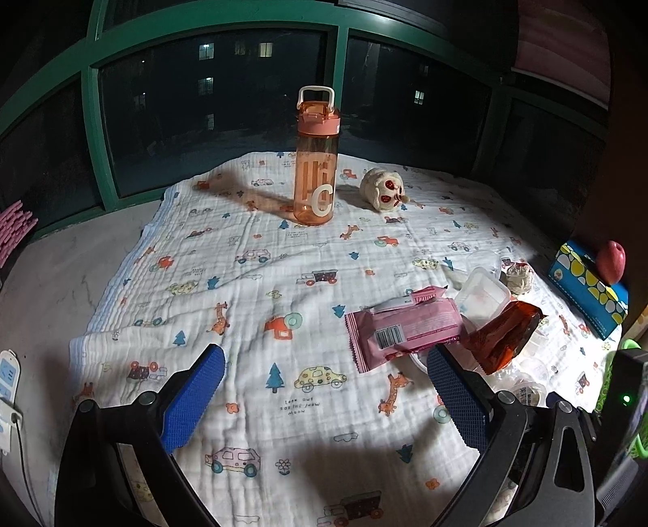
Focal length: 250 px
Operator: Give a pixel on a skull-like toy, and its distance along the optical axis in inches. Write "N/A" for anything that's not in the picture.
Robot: (384, 190), 18.0 in
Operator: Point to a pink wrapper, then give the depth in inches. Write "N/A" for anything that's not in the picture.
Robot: (405, 328), 9.8 in
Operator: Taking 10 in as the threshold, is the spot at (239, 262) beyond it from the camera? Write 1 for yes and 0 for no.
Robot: 1
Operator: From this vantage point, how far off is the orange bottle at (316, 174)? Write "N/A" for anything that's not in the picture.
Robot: approx. 14.9 in
